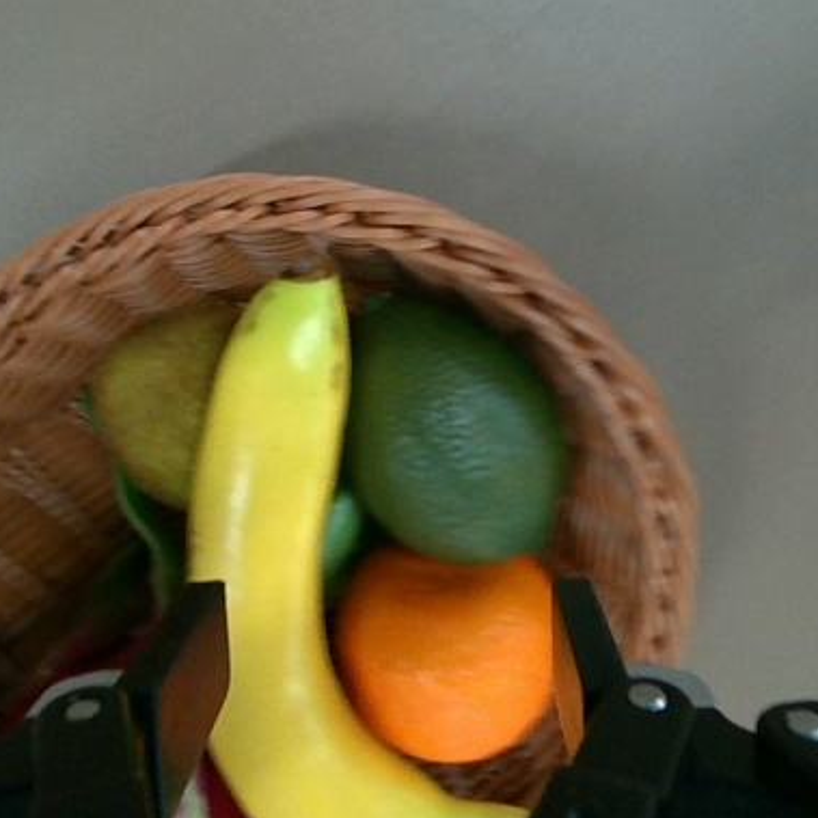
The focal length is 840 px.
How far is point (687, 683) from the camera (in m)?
0.115
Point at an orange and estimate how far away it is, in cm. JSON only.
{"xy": [441, 642], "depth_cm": 24.5}
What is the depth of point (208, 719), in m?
0.143
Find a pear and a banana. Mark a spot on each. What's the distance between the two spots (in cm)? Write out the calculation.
Pear: at (152, 380), depth ~ 24.2 cm
Banana: at (296, 758), depth ~ 22.5 cm
Offset in the image plane ~ 11.1 cm
Depth offset = 24.2 - 22.5 = 1.7 cm
Straight-line distance = sqrt(offset in the image plane**2 + depth offset**2) = sqrt(11.1**2 + 1.7**2) = 11.2 cm
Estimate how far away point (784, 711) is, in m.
0.107
